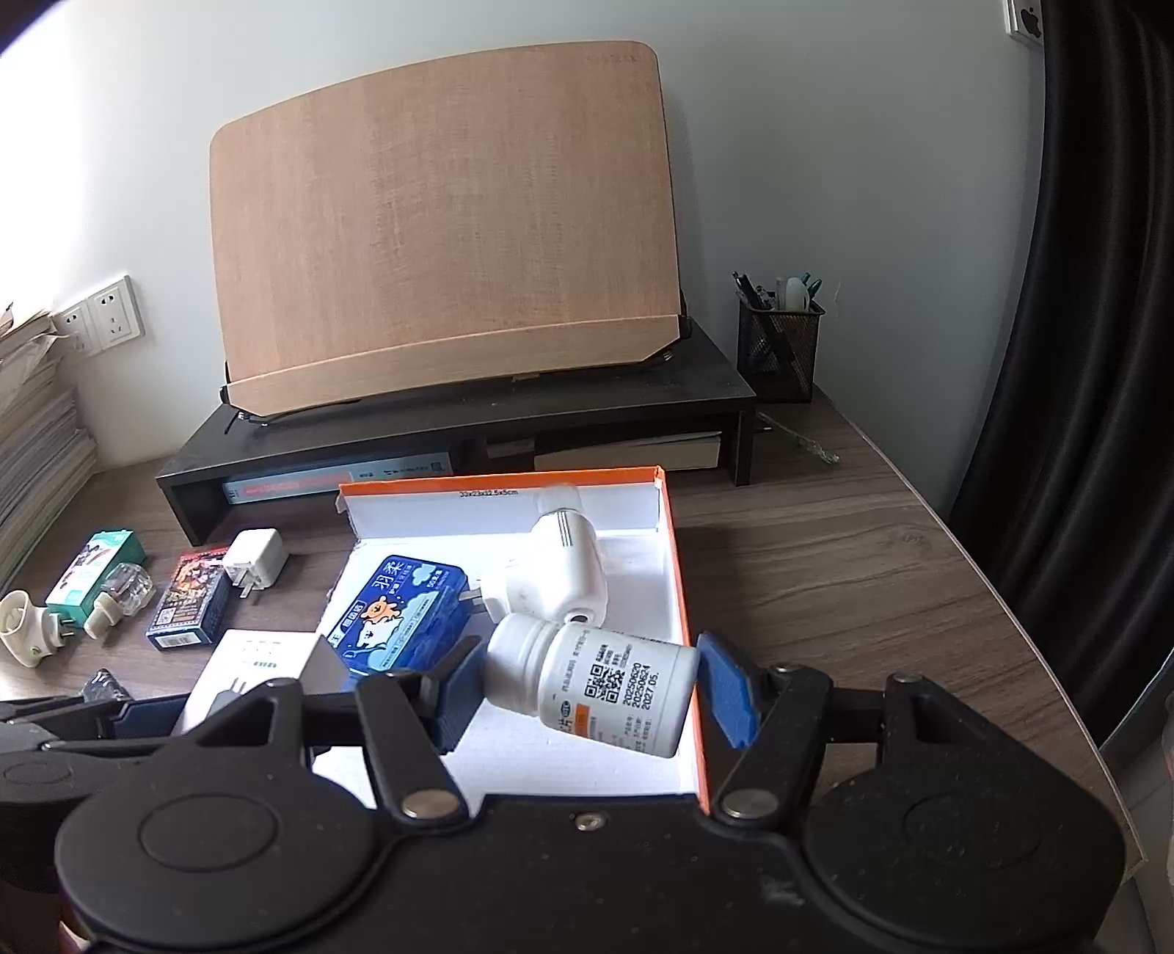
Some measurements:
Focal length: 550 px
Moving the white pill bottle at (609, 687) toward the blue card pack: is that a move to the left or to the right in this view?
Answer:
Left.
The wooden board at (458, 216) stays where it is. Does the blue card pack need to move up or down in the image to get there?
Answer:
Up.
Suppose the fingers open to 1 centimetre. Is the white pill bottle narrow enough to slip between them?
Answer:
No.
